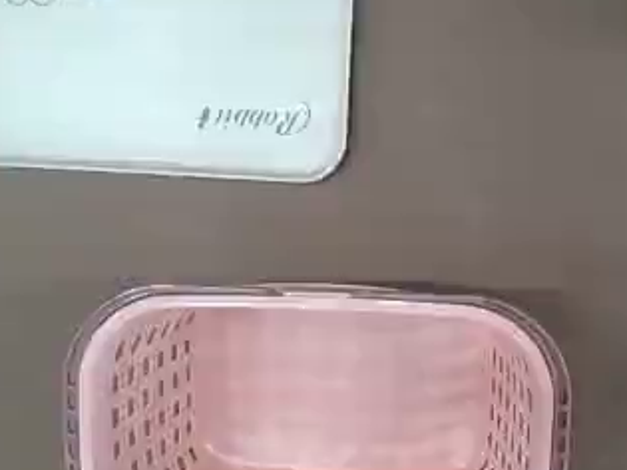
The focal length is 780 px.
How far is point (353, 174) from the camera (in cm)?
60.4
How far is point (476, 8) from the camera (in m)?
0.58
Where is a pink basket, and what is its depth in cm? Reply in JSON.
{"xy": [303, 447], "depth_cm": 63.7}
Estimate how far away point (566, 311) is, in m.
0.62
